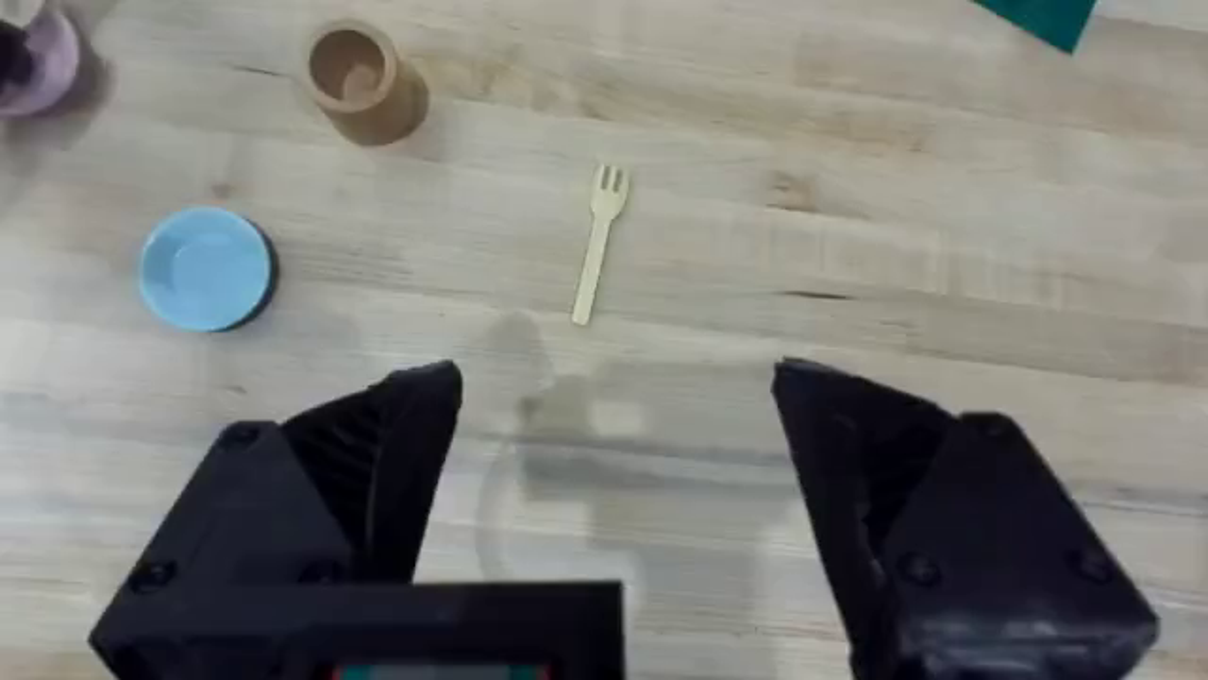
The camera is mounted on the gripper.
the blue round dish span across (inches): 3.2
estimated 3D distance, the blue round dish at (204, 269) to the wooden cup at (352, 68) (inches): 6.3
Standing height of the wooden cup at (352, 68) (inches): 2.3
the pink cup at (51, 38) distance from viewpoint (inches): 17.4
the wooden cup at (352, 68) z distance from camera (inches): 17.3
